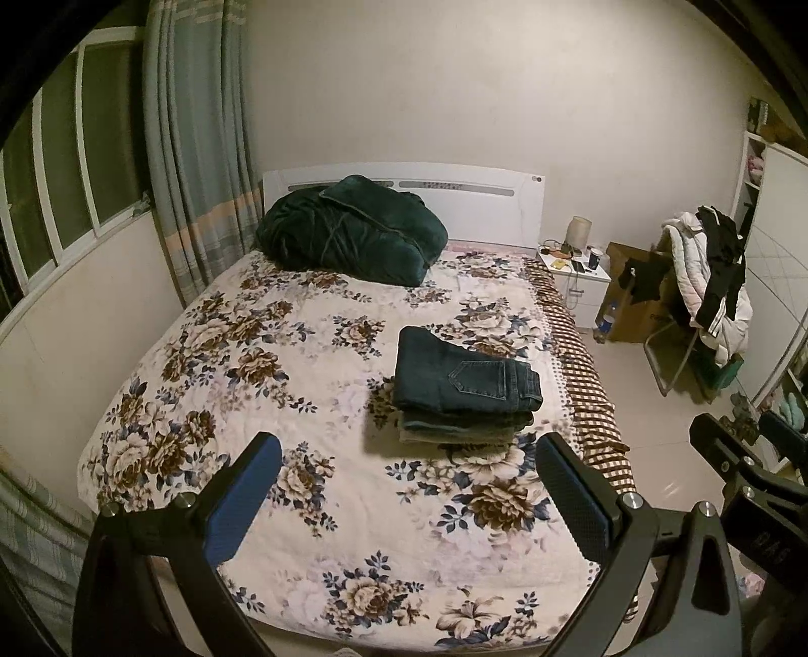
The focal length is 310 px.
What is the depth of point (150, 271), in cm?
114.6
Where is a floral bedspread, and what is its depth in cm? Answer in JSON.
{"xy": [377, 539], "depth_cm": 57.8}
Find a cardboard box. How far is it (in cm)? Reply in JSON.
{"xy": [638, 320], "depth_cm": 167.5}
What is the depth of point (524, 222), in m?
1.715
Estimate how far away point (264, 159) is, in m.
1.642
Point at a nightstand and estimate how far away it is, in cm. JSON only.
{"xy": [582, 293], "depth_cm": 167.7}
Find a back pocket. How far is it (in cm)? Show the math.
Pixel: (472, 377)
Endpoints: (450, 380), (505, 380)
Size in the image = 505 − 450 = 55 px
True size ≈ 12.6 cm
Distance from the camera = focal length × true size / size in the image = 310 × 12.6 / 55 = 71.0 cm
